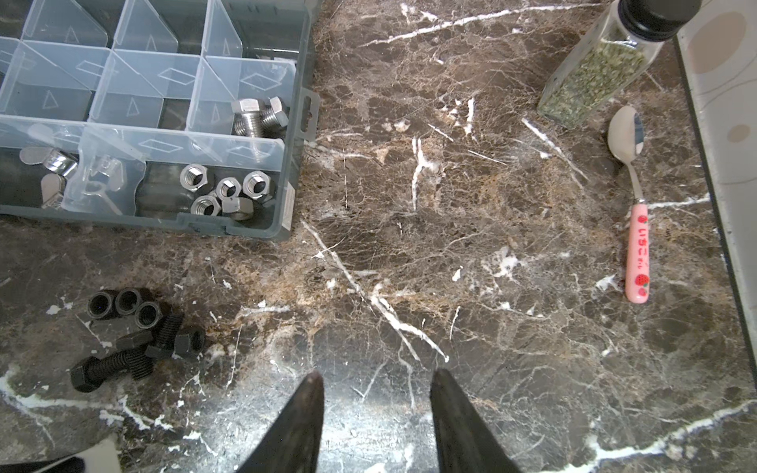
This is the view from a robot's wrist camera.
left or right from the gripper to the pink-handled spoon	Right
the grey translucent plastic organiser box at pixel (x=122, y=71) relative offset (hand frame)	Left 0.209 m, up 0.101 m and forward 0.194 m
up/down move to align with the pink-handled spoon (tool frame)	Up 0.056 m
